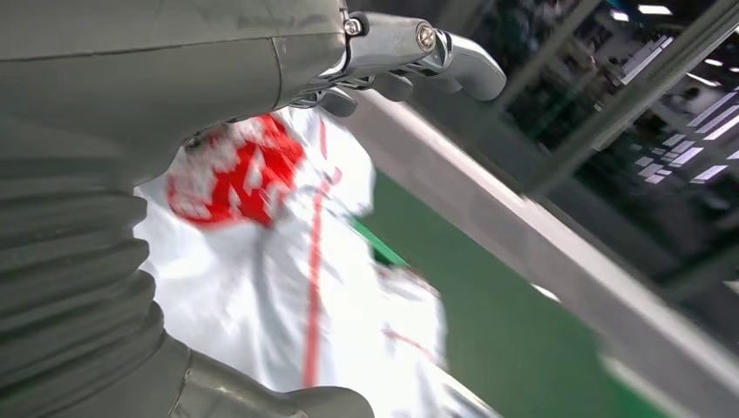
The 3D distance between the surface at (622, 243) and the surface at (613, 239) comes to 0.09 metres.
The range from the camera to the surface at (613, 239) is 3.16 metres.
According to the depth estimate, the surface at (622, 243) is 3.15 metres from the camera.
